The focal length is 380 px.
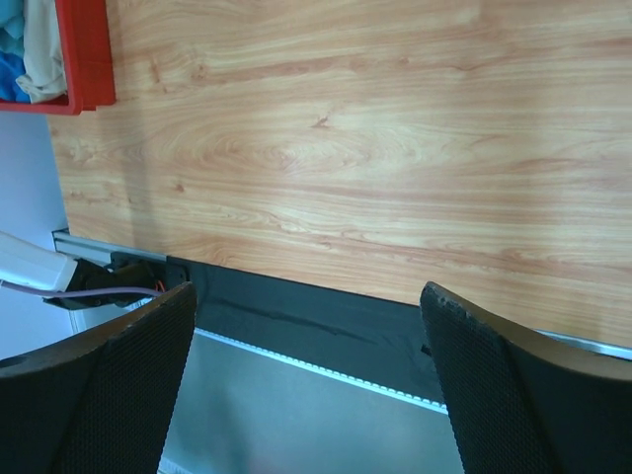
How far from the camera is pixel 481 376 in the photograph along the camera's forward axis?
9.6 cm

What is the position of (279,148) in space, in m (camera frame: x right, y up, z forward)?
(-0.039, 0.108, 0.478)

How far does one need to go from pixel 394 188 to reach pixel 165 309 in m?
0.338

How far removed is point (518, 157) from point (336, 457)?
47.4 centimetres

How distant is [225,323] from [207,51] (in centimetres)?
39.5

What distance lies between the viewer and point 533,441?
0.073 m

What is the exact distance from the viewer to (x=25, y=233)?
2.526ft

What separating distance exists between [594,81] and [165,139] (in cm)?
52.6

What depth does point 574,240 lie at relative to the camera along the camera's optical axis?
343mm

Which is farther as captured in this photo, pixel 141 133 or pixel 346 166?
pixel 141 133

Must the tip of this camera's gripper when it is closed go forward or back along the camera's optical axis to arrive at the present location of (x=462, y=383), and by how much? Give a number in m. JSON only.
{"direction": "back", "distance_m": 0.041}

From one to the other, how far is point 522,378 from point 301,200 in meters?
0.414

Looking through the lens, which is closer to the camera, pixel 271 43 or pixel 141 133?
pixel 271 43

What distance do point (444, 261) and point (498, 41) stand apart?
213 millimetres

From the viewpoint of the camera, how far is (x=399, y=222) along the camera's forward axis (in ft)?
1.391

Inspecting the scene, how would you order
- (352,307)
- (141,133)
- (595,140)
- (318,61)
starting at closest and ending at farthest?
1. (595,140)
2. (318,61)
3. (352,307)
4. (141,133)

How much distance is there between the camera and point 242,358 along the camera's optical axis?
1.987 ft

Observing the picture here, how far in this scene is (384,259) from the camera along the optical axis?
44.4 cm

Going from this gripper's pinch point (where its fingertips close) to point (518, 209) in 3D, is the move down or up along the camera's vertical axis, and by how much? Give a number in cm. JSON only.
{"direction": "up", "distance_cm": 4.4}

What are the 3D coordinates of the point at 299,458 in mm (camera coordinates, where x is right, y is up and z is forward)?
(-19, -352, 598)

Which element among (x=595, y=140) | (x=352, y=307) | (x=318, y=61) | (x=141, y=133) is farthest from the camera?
(x=141, y=133)

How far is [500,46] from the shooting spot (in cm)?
33.4

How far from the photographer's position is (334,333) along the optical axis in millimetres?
503

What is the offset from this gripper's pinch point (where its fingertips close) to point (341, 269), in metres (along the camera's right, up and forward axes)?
(0.038, -0.022, 0.328)

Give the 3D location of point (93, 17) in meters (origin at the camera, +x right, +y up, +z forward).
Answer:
(-0.318, 0.318, 0.551)

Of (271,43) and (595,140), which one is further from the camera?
(271,43)

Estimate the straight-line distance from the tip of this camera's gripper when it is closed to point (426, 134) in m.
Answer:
0.290
